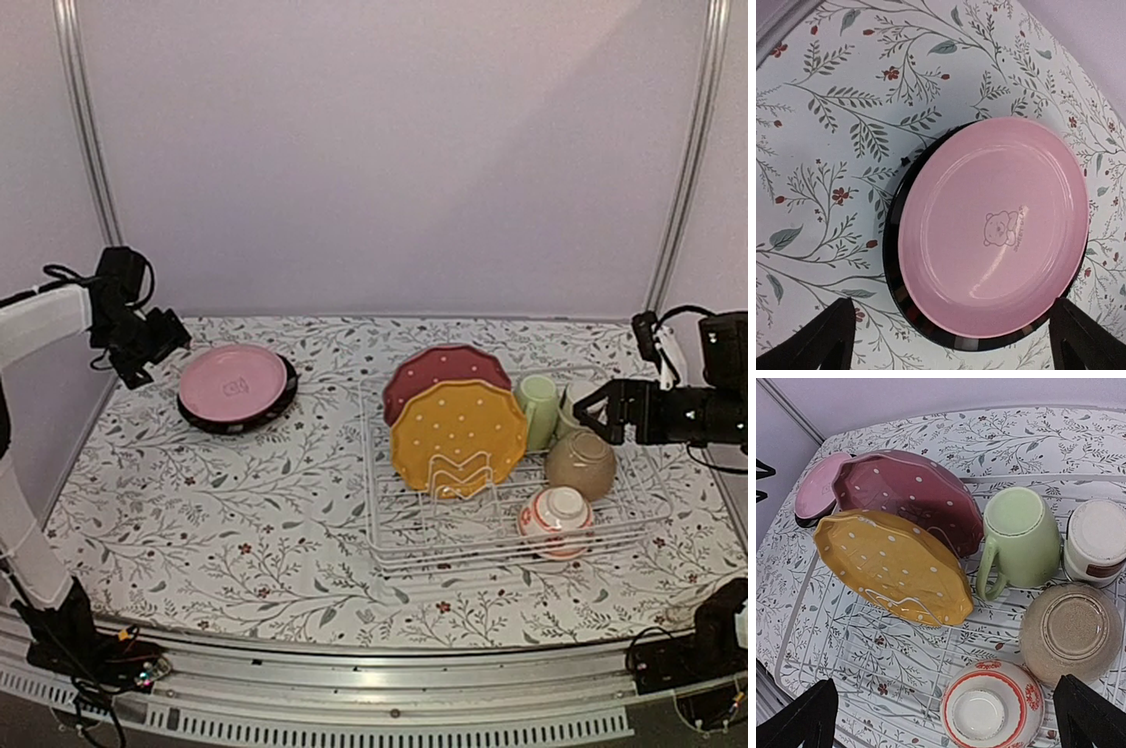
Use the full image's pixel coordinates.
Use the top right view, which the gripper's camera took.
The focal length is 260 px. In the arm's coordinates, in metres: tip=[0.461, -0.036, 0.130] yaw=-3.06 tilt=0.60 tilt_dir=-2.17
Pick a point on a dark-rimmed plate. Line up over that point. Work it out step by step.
Dark-rimmed plate: at (895, 254)
Going straight down, the gripper lands at: (901, 256)
Gap right in the picture: about -0.002 m
Gap up in the picture: about -0.002 m
Picture right, in the arm's axes = (cos(yaw), sin(yaw)) = (cos(-3.06), sin(-3.06)) = (-0.997, -0.082)
Picture up, in the arm's axes = (-sin(yaw), cos(yaw)) = (0.082, -0.997)
Move = gap right * picture right + gap up * picture up = -0.002 * (-0.997, -0.082) + (-0.002) * (0.082, -0.997) = (0.002, 0.002) m
Target = tip + move = (0.461, -0.036) + (0.002, 0.002) = (0.463, -0.034) m
Length of the move = sqrt(0.002^2 + 0.002^2) = 0.003 m
Already lined up (within 0.02 m)? 0.003 < 0.02, so yes
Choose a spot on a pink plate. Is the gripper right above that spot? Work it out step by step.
Pink plate: at (996, 232)
Going straight down, the gripper lands at: (901, 256)
Gap right in the picture: about 0.097 m
Gap up in the picture: about 0.005 m
Picture right, in the arm's axes = (cos(yaw), sin(yaw)) = (cos(-3.06), sin(-3.06)) = (-0.997, -0.082)
Picture up, in the arm's axes = (-sin(yaw), cos(yaw)) = (0.082, -0.997)
Move = gap right * picture right + gap up * picture up = 0.097 * (-0.997, -0.082) + 0.005 * (0.082, -0.997) = (-0.096, -0.013) m
Target = tip + move = (0.461, -0.036) + (-0.096, -0.013) = (0.365, -0.049) m
Length of the move = sqrt((-0.096)^2 + (-0.013)^2) = 0.097 m
Lined up (within 0.02 m)? 0.097 >= 0.02, so no
